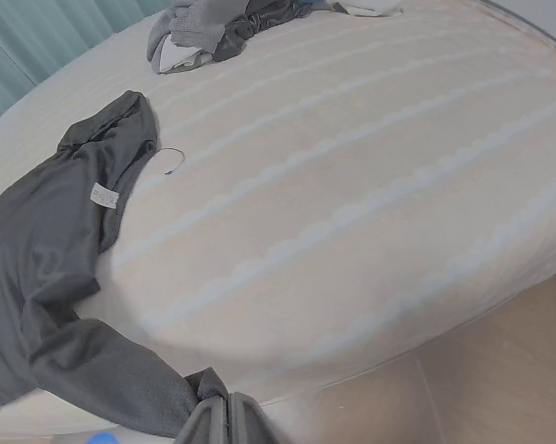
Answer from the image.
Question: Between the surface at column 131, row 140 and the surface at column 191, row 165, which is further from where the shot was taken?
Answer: The surface at column 131, row 140

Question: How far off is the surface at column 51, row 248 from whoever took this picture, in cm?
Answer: 20.1 centimetres

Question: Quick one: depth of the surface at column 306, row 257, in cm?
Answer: 18.6 centimetres

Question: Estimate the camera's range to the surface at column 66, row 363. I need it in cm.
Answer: 11.8 centimetres

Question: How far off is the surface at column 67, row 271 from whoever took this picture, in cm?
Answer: 18.1 centimetres

